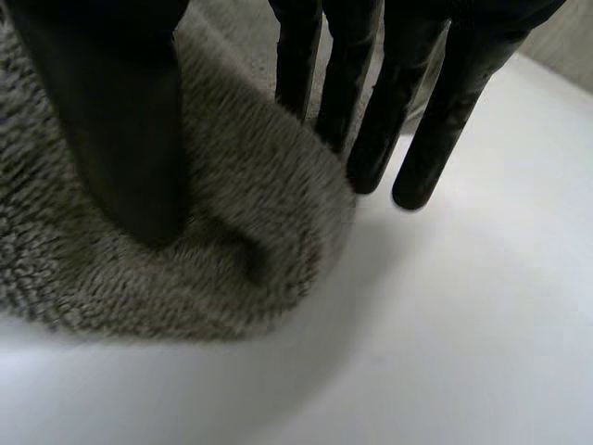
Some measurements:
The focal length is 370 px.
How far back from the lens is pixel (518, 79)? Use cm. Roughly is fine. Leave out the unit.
54
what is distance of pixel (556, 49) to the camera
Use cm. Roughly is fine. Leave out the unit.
59
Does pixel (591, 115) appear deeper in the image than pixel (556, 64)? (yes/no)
no
